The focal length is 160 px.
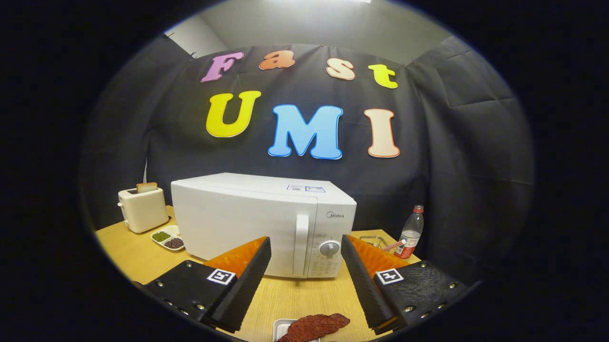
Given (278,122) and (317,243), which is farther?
(278,122)

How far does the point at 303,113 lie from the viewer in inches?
27.59

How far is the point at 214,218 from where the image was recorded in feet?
0.801

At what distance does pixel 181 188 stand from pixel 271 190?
0.192 metres

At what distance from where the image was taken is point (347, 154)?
0.696m

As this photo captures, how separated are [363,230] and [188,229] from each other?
65.5 centimetres

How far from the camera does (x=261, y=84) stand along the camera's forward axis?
699 millimetres

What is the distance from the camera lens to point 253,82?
69.7cm

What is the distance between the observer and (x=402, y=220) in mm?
645

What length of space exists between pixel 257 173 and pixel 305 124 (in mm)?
349

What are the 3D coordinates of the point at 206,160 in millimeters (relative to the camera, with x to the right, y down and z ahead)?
(-521, -97, 673)

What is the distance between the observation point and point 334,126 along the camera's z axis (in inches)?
27.59

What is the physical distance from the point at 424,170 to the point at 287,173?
26.93 inches

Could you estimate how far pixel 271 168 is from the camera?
69.9 cm

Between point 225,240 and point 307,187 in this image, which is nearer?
point 225,240

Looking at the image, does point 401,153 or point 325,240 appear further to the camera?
point 401,153

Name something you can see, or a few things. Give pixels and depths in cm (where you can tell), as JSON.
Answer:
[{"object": "small divided dish", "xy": [167, 237]}, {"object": "wooden table", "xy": [295, 297]}, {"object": "white toaster", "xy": [142, 209]}, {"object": "metal tray", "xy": [373, 240]}, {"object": "small white plate", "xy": [281, 328]}, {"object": "white microwave", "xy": [252, 223], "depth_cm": 24.7}]

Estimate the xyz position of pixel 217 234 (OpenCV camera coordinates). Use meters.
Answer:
(-0.181, 0.131, 0.250)
